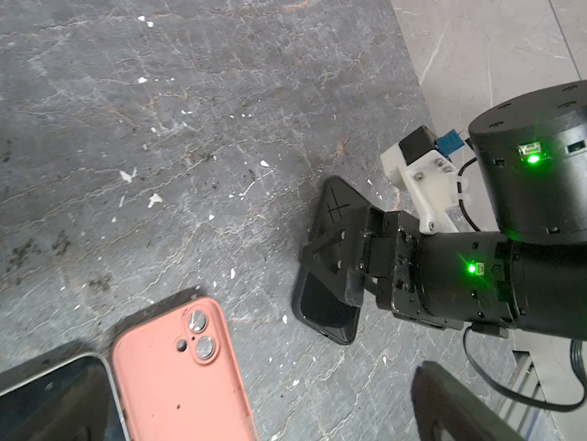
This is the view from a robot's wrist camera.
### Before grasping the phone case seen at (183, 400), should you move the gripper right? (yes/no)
No

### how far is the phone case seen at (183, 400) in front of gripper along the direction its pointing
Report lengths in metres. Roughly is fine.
0.08

